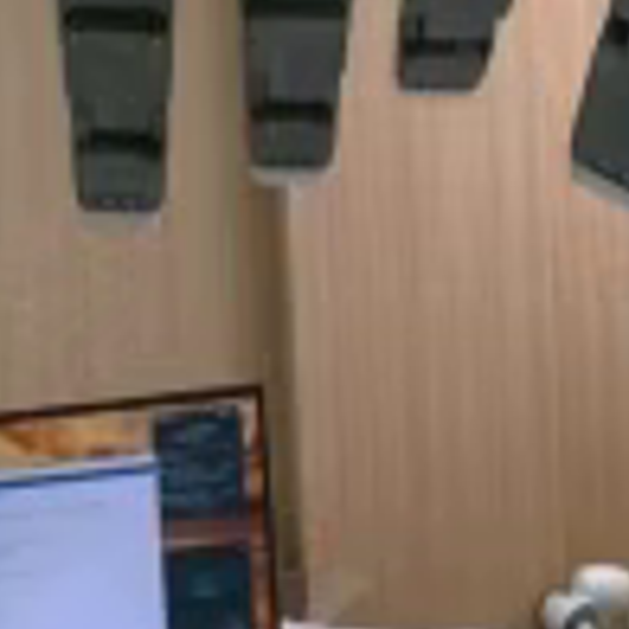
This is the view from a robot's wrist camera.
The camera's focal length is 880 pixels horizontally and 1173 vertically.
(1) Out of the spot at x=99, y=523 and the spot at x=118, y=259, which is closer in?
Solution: spot at x=99, y=523
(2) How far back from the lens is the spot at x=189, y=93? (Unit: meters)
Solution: 2.73
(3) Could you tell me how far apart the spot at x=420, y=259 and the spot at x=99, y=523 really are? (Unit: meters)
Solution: 1.77
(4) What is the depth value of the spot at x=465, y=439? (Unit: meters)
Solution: 2.65
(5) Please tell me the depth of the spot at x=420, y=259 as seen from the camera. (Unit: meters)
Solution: 2.65
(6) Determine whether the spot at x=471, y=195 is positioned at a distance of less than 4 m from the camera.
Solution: yes
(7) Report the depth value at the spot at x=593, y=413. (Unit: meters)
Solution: 2.86
